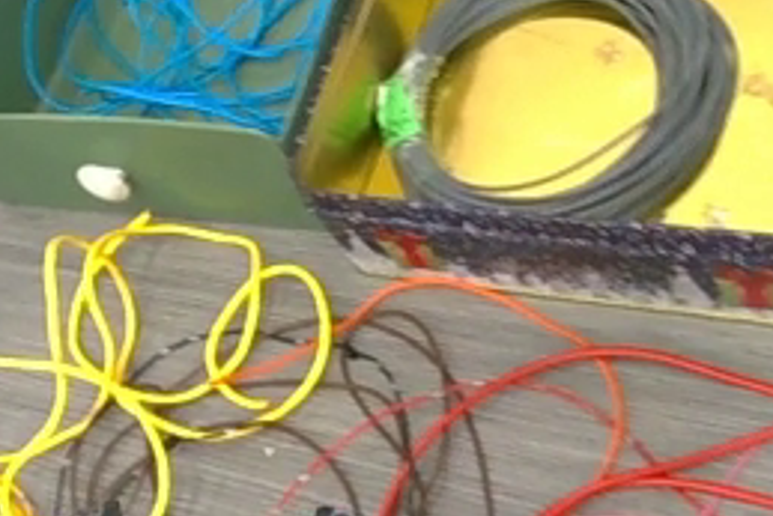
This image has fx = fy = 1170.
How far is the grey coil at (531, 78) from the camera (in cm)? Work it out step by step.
Real span ~ 11.7 cm
Edge pixels: (403, 65), (732, 99)
Span in the image = sqrt((732 - 403)**2 + (99 - 65)**2) = 331 px
Distance from the camera = focal length * real span / span in the image = 1170 * 11.7 / 331 = 41.4 cm
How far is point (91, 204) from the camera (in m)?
0.499
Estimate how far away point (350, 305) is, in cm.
42.6
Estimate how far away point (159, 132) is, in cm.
41.2
